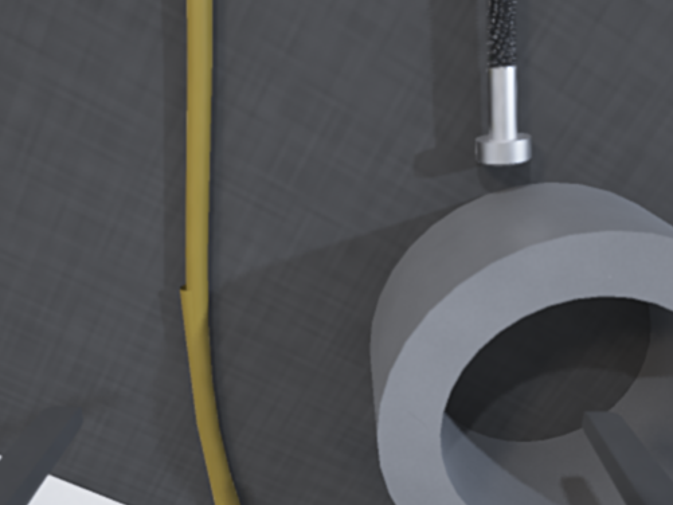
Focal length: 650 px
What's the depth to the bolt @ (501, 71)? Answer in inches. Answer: 6.8 in
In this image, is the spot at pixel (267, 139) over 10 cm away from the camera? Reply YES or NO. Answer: YES
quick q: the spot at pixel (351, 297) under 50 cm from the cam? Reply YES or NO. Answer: YES
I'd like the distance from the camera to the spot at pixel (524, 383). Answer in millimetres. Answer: 216 mm
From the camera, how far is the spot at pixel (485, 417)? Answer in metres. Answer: 0.221 m
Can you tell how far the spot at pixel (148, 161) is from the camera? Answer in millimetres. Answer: 193 mm
